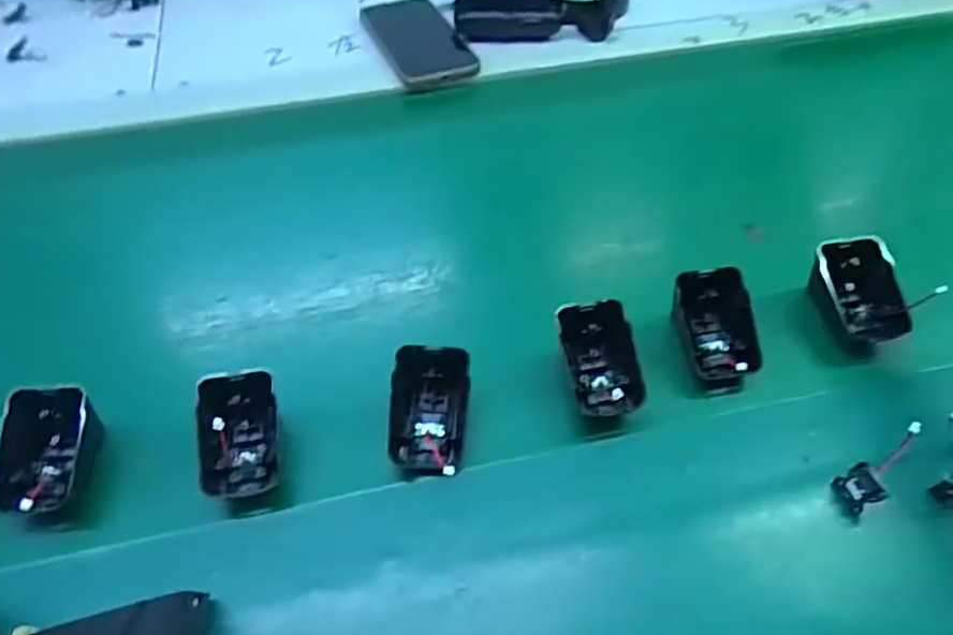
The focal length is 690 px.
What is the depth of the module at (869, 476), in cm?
37.1
